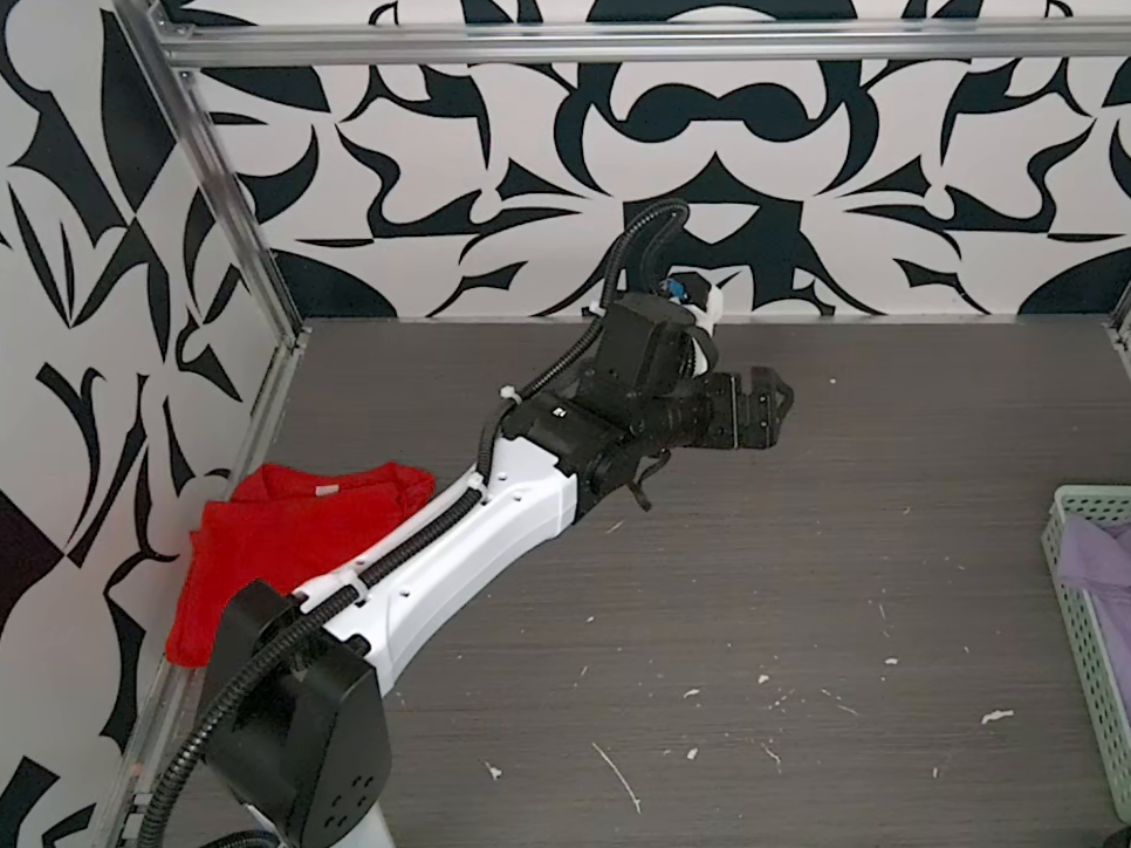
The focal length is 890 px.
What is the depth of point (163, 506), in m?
0.98
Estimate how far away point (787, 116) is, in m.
1.05
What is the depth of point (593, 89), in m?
1.02
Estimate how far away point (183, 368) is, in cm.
102.9
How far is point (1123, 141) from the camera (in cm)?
107.3
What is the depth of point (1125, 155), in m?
1.09
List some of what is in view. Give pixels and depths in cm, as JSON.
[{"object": "aluminium frame back crossbar", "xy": [189, 49], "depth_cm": 95.3}]
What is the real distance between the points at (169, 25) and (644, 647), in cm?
83.0
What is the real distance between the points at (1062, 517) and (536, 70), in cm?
75.9
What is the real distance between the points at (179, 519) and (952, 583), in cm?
86.4
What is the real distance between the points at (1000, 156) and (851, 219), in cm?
19.4
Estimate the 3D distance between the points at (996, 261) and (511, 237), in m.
0.66
